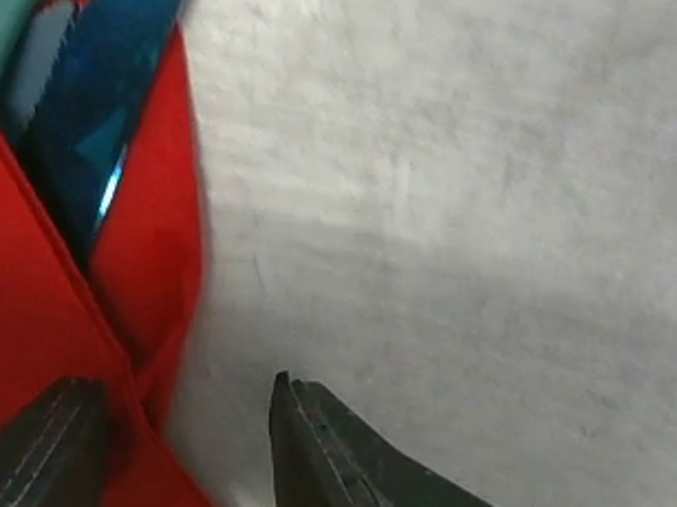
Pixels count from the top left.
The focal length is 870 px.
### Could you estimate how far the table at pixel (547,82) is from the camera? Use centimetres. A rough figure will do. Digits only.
13

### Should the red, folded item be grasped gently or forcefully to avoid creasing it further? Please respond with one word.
Gently

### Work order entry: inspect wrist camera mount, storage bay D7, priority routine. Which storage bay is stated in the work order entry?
The stated storage bay is D7.

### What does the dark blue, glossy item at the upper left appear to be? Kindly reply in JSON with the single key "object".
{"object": "shiny dark blue strip"}

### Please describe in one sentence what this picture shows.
The picture shows a close view of a red, folded item with a glossy blue strip against it, resting on a pale, mottled surface, with two dark gripper fingers at the lower edge.

